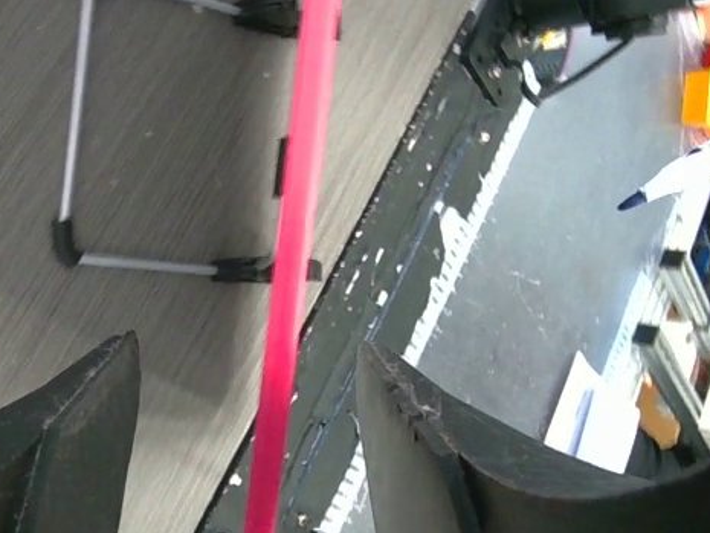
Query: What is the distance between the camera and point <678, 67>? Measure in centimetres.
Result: Roughly 90.4 centimetres from the viewpoint.
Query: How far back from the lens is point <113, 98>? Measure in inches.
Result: Its depth is about 13.5 inches.
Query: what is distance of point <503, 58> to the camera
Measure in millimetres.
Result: About 596 millimetres.
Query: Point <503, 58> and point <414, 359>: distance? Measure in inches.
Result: That's roughly 10.7 inches.
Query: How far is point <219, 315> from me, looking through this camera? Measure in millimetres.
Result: Point <219, 315> sits about 410 millimetres away.
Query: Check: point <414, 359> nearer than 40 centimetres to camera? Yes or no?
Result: no
